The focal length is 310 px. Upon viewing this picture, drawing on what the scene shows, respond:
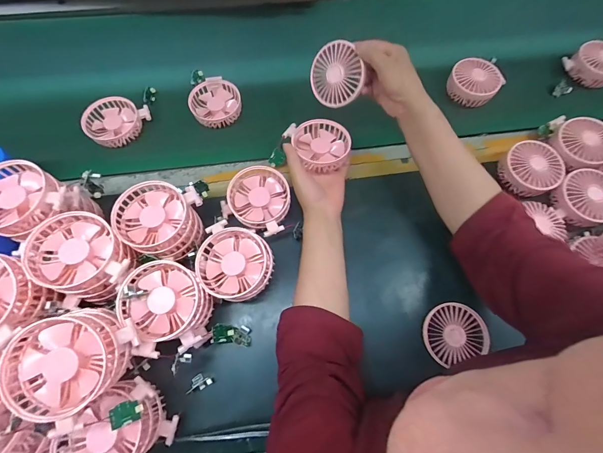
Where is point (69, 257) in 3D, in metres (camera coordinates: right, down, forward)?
(-0.268, 0.035, 0.371)

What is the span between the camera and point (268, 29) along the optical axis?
2.571 ft

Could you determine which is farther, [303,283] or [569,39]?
[569,39]

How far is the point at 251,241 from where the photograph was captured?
427 millimetres

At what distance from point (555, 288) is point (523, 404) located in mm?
152

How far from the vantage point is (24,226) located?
0.39 metres

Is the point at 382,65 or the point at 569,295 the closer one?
the point at 569,295

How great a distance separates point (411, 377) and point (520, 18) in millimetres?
730

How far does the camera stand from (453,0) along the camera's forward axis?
0.68 m

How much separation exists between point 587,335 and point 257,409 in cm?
39.5

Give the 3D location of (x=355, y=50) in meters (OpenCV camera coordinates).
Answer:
(0.076, -0.246, 0.433)

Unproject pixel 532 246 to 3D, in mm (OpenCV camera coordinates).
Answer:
(259, 22, 348)

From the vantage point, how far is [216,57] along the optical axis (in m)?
0.83

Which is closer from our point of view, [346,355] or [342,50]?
[346,355]

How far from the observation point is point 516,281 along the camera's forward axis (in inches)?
13.60

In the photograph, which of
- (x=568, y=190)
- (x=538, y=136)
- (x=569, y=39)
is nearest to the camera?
(x=568, y=190)

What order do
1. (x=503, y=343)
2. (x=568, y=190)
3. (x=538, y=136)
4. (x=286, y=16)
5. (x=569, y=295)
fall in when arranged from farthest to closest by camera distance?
(x=286, y=16) > (x=538, y=136) > (x=568, y=190) > (x=503, y=343) > (x=569, y=295)

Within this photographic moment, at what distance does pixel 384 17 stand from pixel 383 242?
0.58 metres

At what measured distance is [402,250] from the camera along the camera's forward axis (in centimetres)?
49.3

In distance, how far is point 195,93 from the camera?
57.2 cm

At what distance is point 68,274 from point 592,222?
71.3cm

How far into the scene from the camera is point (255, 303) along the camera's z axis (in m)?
0.47

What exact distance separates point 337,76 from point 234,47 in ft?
1.61
